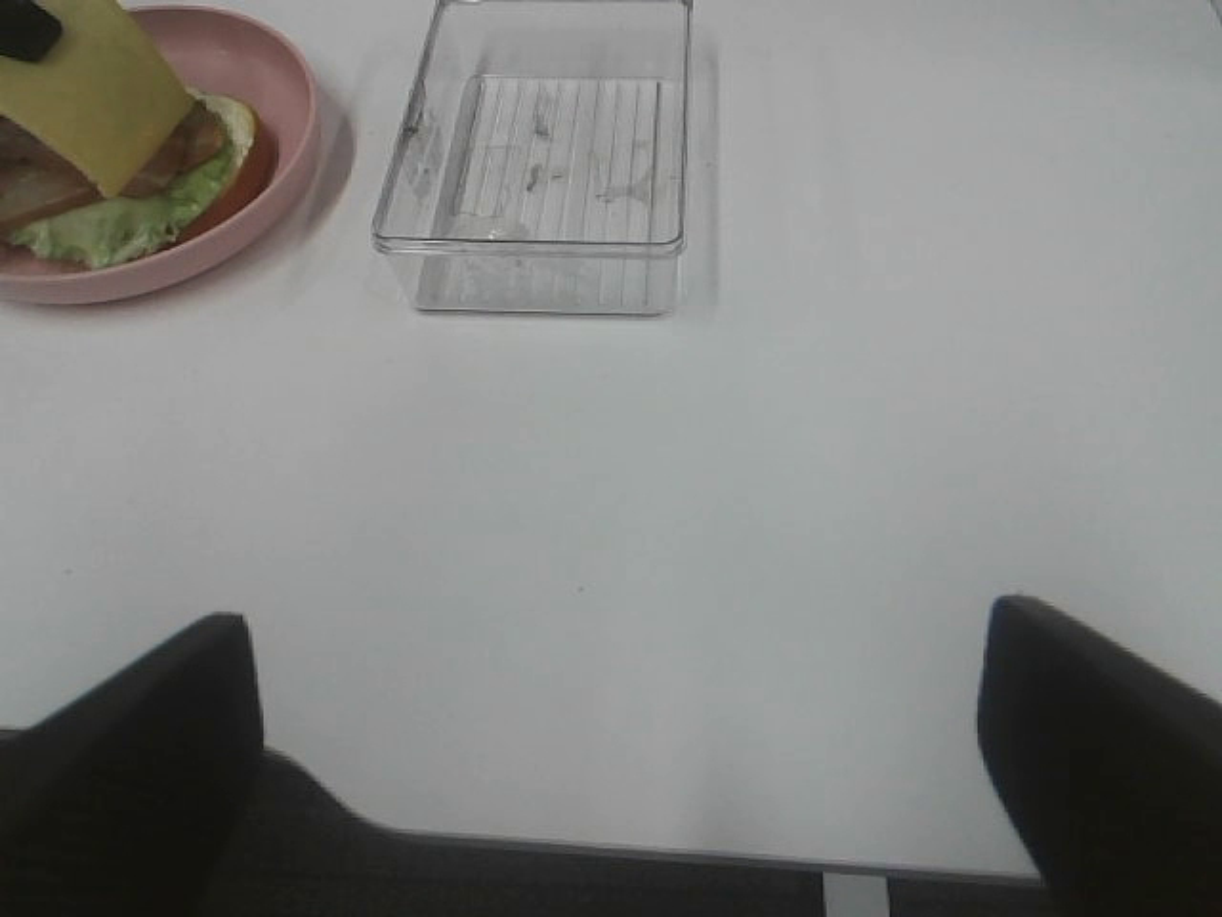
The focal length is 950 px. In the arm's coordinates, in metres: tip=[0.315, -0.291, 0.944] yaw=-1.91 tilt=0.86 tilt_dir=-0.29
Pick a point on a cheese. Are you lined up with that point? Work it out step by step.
Cheese: pixel (104, 100)
Going straight down, the gripper lands at: (631, 834)
Error right in the image: about -0.228 m
Error up in the image: about 0.298 m
Image right, in the arm's axes = (cos(yaw), sin(yaw)) = (cos(-1.91), sin(-1.91)) = (-0.333, -0.943)
Image up, in the arm's axes = (-sin(yaw), cos(yaw)) = (0.943, -0.333)
Move = error right * image right + error up * image up = -0.228 * (-0.333, -0.943) + 0.298 * (0.943, -0.333) = (0.357, 0.116) m
Target = tip + move = (0.315, -0.291) + (0.357, 0.116) = (0.672, -0.175) m
Distance to move = sqrt(0.357^2 + 0.116^2) = 0.375 m
Lined up (within 0.02 m)? 0.375 >= 0.02, so no
